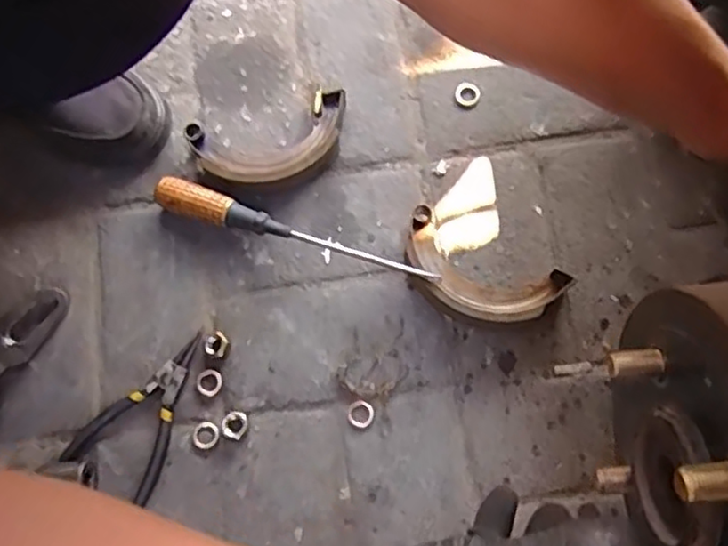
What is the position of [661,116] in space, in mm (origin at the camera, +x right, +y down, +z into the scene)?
(147, -78, 330)

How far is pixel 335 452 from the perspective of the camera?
54.3 centimetres

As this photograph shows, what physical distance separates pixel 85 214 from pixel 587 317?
1.465 ft

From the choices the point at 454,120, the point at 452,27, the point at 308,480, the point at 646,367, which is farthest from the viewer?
the point at 454,120

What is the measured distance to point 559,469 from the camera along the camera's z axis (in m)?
0.533

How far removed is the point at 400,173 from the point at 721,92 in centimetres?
31.7

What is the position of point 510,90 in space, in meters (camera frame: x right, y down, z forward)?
(0.133, -0.166, 0.605)

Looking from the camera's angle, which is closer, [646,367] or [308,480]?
[646,367]

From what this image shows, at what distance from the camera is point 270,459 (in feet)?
1.782

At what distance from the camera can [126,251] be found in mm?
584

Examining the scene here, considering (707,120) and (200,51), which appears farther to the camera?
(200,51)

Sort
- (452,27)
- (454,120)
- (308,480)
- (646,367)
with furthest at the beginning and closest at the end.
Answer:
(454,120) → (308,480) → (452,27) → (646,367)

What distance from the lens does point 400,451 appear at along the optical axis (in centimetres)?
54.1

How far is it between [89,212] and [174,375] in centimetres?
17.0

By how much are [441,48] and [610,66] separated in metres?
0.328

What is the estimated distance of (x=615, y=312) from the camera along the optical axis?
559mm

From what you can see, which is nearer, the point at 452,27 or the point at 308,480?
the point at 452,27

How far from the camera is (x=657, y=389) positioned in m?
0.303

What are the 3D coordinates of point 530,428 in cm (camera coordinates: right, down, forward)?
(13.6, 12.6, 54.3)

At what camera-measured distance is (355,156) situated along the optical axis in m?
0.601

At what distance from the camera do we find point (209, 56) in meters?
0.622

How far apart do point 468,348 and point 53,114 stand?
39.4 centimetres

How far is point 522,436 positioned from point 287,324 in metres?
0.215
